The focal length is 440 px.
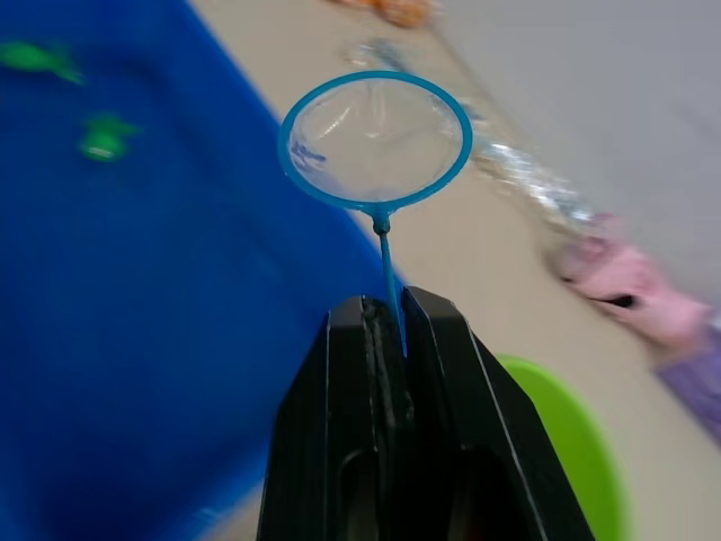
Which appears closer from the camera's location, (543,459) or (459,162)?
(543,459)

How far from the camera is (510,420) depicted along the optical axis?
0.06 m

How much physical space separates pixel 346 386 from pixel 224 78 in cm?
22.3

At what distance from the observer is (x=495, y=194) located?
16.76 inches

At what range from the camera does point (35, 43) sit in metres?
0.24

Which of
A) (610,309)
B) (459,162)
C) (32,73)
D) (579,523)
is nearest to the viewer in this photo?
(579,523)

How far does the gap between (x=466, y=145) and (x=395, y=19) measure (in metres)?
0.46

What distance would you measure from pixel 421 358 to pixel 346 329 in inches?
0.52

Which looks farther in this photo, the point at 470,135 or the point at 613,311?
the point at 613,311

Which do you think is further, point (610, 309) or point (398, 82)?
point (610, 309)

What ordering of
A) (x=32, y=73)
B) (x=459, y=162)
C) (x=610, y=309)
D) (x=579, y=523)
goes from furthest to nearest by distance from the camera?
(x=610, y=309) → (x=32, y=73) → (x=459, y=162) → (x=579, y=523)

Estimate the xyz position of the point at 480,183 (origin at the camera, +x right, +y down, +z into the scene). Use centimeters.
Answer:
(11.6, -8.2, 42.9)

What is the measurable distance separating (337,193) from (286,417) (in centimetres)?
10.9

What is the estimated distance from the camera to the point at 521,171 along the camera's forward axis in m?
0.46

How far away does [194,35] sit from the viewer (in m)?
0.24

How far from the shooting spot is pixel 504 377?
0.217ft

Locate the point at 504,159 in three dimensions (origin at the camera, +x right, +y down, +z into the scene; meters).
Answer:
(0.151, -0.113, 0.465)

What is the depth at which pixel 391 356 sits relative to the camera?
6.8 cm

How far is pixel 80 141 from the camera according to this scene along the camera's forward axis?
223mm

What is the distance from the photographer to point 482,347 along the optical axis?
0.229 feet

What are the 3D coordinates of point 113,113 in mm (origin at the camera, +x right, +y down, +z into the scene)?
(-136, -85, 242)

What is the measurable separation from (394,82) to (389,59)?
0.33m
